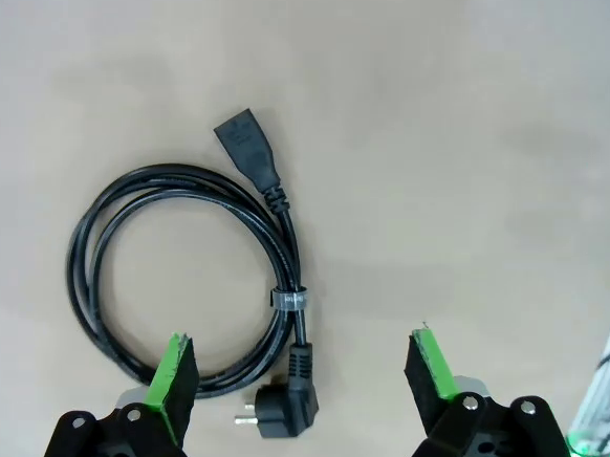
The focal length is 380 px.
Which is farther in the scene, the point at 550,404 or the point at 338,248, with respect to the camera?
the point at 550,404

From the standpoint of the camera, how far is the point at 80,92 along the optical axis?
0.20m

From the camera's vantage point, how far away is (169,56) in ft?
0.67

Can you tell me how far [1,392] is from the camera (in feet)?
0.78

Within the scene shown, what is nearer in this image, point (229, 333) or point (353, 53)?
point (353, 53)

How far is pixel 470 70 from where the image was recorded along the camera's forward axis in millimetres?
211

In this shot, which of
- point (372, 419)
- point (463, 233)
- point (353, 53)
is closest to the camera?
point (353, 53)

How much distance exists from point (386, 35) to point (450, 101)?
0.184 ft

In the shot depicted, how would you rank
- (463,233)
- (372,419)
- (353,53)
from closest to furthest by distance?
(353,53) < (463,233) < (372,419)

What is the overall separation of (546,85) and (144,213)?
28.0 cm

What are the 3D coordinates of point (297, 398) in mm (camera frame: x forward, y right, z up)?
(213, -5, -102)

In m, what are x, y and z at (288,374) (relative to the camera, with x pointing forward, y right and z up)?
(0.217, -0.010, -0.088)

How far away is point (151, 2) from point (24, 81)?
10.5 centimetres

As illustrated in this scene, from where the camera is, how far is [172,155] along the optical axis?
21.3 centimetres

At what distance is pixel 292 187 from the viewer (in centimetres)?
21.9

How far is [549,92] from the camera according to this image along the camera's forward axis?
215mm

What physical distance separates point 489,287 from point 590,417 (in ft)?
1.63

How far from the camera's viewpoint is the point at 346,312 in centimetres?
23.4

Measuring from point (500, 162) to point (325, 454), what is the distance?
243mm

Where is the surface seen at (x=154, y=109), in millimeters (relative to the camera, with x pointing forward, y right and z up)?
(208, -89, 71)

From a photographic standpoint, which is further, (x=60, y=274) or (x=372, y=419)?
(x=372, y=419)

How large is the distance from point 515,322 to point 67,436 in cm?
27.3

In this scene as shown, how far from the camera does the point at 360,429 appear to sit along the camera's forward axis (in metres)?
0.25
